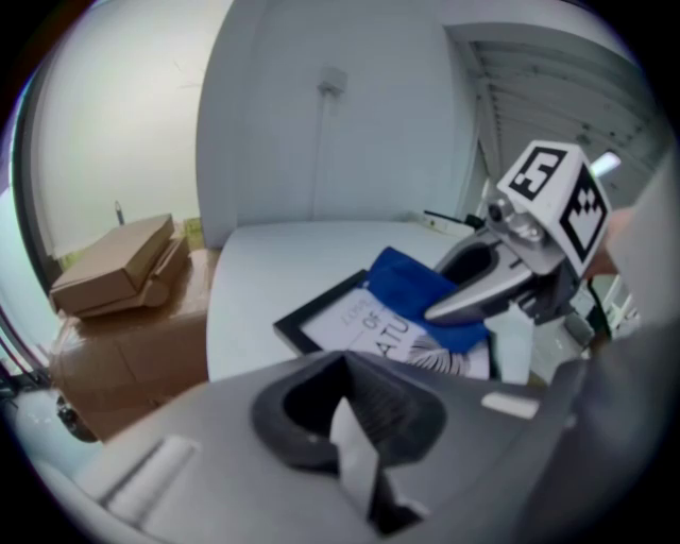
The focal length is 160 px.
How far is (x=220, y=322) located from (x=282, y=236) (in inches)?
10.42

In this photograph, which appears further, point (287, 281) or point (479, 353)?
point (287, 281)

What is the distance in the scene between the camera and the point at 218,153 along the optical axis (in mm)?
278

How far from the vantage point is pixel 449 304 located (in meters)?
0.118

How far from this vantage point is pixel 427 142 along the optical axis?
26.47 inches

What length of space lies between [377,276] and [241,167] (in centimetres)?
44.4

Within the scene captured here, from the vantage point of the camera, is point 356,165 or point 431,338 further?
point 356,165

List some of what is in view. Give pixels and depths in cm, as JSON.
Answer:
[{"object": "cloth", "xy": [410, 287], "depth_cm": 14.1}]

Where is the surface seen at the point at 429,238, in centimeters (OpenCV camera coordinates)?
(31.6, -11.6, 52.2)

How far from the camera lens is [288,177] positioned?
0.432 metres

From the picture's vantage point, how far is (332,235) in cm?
40.8

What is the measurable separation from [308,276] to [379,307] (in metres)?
0.109

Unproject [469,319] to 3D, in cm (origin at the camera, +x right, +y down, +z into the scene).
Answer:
(11.1, 4.2, 11.4)

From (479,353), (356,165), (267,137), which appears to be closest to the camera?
(479,353)

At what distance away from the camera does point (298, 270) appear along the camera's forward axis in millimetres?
238

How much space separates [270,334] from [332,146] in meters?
0.573

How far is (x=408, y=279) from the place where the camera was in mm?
140

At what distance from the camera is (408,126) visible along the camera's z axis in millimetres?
567
